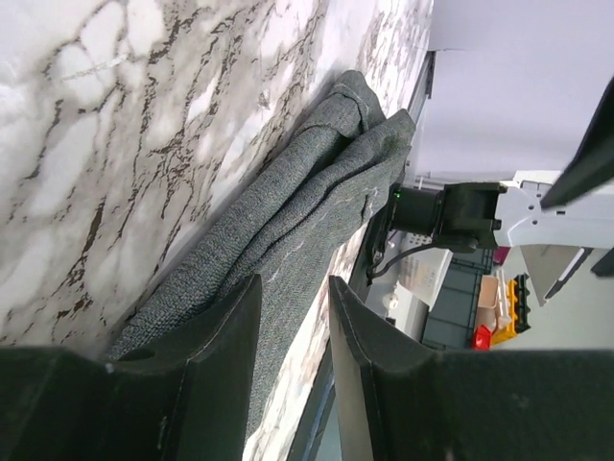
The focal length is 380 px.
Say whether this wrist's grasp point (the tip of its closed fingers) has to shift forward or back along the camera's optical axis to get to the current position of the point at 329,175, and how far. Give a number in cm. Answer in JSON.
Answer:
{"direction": "forward", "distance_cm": 3.2}

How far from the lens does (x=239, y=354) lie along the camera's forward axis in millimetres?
98

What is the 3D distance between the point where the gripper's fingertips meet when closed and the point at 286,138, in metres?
0.070

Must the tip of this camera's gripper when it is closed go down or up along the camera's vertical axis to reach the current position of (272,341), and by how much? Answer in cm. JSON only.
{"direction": "down", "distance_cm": 3.0}

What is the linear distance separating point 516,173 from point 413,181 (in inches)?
8.26

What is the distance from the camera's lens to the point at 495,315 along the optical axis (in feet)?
7.717

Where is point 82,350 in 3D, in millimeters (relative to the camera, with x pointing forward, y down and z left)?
(92, 29, 57)

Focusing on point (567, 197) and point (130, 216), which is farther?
point (567, 197)

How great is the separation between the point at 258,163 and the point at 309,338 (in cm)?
18.3

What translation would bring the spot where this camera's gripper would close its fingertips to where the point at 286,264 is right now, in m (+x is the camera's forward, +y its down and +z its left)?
(0.019, -0.006, 0.004)

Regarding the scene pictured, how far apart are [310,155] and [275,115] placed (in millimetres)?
24

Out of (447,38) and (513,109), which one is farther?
(513,109)

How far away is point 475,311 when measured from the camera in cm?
239.3

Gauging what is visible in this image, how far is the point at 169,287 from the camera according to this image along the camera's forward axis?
0.114 m

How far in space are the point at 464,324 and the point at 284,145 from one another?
247.0 centimetres

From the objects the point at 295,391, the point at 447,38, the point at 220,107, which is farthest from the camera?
the point at 447,38

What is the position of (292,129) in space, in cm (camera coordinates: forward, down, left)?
(18.1, -5.1, 0.8)

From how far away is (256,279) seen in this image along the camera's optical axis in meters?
0.135

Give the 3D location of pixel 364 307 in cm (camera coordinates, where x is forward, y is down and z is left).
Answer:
(10.6, 2.0, -1.5)

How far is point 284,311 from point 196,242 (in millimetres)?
67

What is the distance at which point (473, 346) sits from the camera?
87.45 inches

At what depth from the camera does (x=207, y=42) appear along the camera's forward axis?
11.1 cm

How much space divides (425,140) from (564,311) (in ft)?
7.999

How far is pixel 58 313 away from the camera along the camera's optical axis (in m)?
0.084

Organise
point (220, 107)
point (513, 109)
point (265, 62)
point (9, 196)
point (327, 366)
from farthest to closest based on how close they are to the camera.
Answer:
point (513, 109)
point (327, 366)
point (265, 62)
point (220, 107)
point (9, 196)

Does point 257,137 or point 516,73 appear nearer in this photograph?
point 257,137

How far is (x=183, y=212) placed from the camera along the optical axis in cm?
11.8
